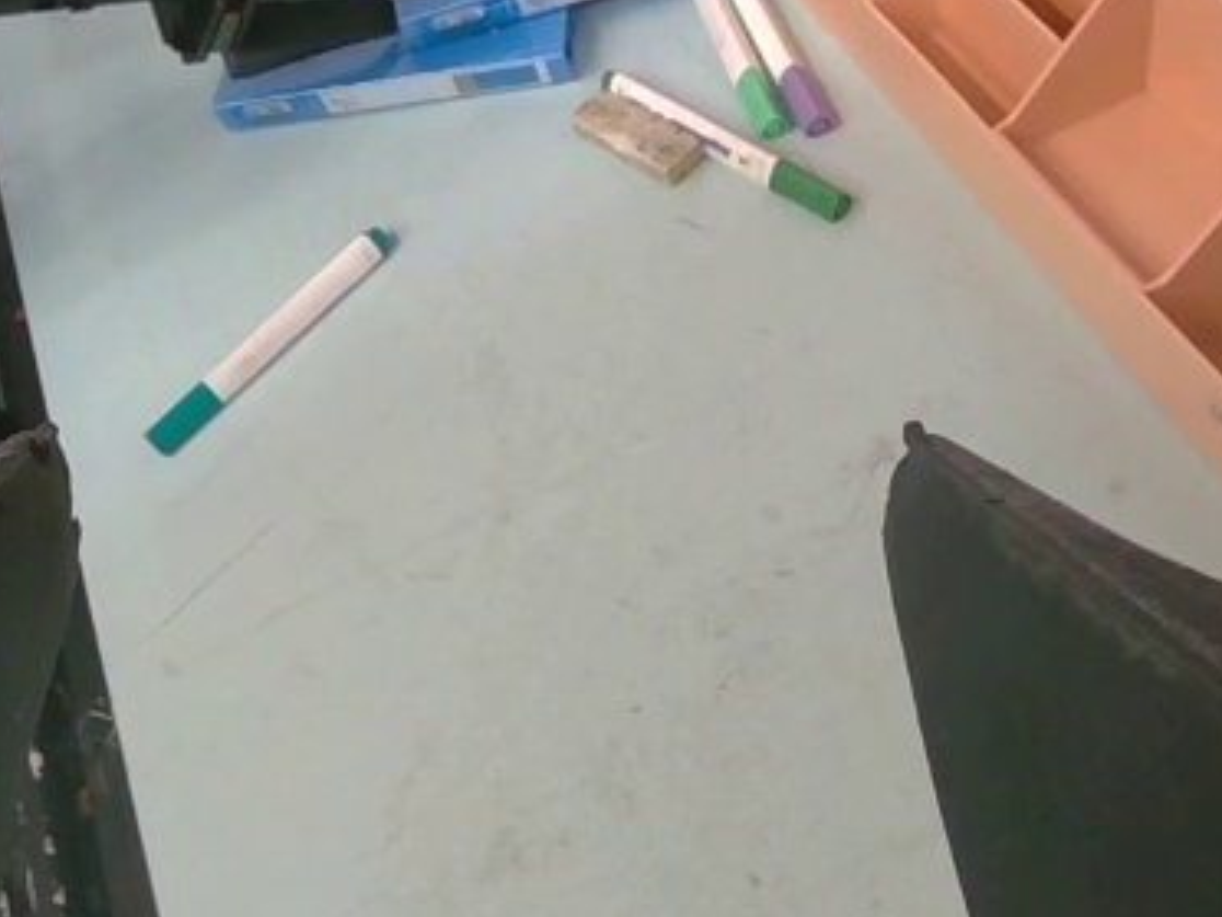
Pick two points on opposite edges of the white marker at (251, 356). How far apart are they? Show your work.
True span ≈ 12.3 cm
Edges: (154, 447), (385, 232)
Span in pixels = sqrt((385 - 154)^2 + (447 - 232)^2) = 316 px
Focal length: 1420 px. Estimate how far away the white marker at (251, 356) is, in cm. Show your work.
Depth = focal length * true span / span in pixels = 1420 * 12.3 / 316 = 55.3 cm
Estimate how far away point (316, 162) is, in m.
0.618
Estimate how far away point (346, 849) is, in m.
0.429
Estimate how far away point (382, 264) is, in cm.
57.0
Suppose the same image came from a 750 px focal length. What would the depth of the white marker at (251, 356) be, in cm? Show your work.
Depth = focal length * true span / span in pixels = 750 * 12.3 / 316 = 29.2 cm
